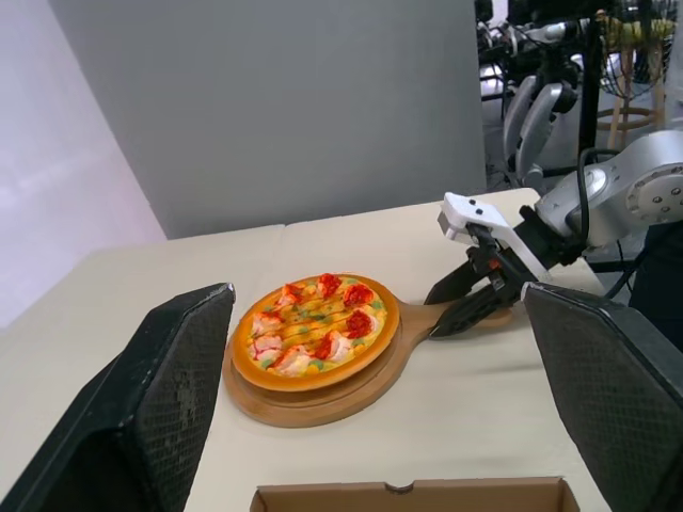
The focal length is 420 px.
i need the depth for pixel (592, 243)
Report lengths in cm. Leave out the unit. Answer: 33.7
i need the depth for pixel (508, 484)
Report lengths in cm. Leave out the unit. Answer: 22.9
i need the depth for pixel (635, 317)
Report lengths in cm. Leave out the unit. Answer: 7.0
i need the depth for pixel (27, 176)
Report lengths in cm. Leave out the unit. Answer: 67.9
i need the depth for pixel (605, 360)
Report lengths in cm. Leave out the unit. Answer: 7.1
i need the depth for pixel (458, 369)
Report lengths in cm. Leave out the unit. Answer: 35.9
